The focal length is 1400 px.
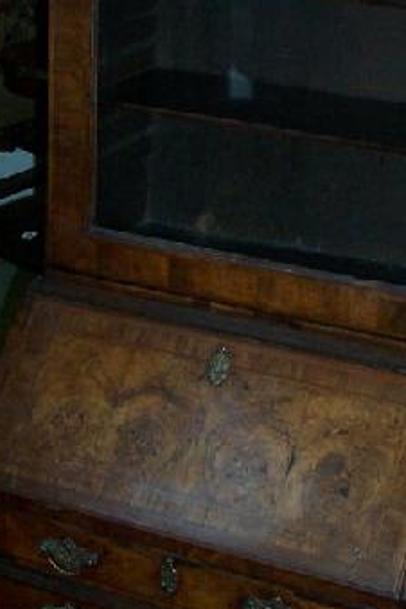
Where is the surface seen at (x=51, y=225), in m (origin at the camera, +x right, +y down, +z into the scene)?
(-0.23, -0.12, 2.11)

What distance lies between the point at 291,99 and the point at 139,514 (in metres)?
0.65

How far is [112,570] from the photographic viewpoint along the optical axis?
2.06 metres

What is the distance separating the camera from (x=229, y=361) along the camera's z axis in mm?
2002

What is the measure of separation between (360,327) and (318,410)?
0.42ft

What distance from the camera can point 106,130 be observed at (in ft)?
6.74

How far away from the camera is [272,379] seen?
1976mm

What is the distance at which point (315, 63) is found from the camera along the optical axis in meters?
2.13

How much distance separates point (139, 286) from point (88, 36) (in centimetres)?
37

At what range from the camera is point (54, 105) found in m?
2.03

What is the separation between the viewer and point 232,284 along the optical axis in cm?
200

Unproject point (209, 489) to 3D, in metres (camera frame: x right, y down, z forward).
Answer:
(0.01, 0.26, 1.97)

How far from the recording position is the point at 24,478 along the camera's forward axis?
208 cm

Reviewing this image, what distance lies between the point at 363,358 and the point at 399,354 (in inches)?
1.9

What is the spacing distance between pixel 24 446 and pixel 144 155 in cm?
47

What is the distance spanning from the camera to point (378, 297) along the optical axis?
190 cm

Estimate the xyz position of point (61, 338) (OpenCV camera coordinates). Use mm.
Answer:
(-212, 51, 2113)

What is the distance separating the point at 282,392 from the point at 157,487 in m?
0.22
